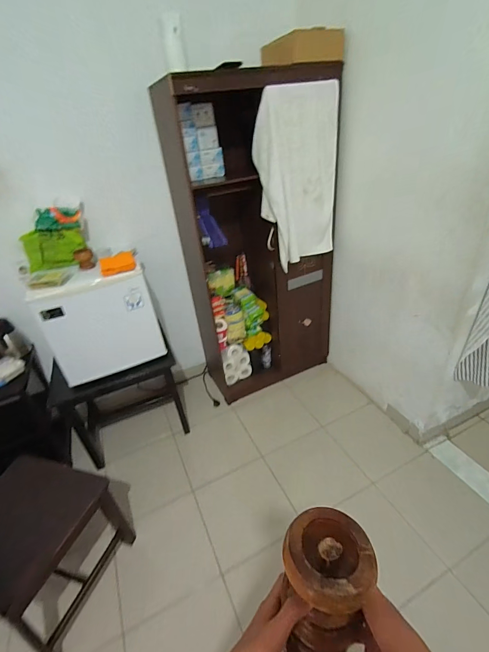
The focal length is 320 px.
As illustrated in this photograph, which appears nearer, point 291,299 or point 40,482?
point 40,482

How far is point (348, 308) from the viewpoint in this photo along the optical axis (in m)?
1.855

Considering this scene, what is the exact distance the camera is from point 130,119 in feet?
5.176

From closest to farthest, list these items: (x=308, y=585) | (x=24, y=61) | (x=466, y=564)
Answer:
(x=308, y=585), (x=466, y=564), (x=24, y=61)

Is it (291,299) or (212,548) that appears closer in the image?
(212,548)

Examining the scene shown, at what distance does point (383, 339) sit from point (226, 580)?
4.196 feet

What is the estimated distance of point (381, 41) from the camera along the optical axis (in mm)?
1230

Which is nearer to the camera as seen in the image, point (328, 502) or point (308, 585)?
point (308, 585)

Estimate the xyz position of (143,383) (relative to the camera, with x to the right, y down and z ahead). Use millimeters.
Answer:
(-621, 356, 1960)

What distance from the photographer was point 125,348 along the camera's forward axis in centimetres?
150.4

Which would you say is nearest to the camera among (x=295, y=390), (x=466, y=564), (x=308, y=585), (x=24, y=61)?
(x=308, y=585)

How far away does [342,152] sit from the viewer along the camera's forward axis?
1.601 meters

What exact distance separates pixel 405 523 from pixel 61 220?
2050 millimetres

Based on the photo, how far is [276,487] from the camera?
1515 millimetres

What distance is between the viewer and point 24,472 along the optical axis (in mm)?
1254

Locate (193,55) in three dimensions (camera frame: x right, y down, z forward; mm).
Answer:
(-246, -1311, 1547)

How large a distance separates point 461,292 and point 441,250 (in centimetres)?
17.4

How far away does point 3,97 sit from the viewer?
1.410 meters

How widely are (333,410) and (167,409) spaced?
39.45 inches

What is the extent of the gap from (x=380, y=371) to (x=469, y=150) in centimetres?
108.5

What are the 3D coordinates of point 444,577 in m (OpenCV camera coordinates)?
(0.760, 0.956, 1.213)

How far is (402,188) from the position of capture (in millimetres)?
1348

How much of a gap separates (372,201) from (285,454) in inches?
53.33
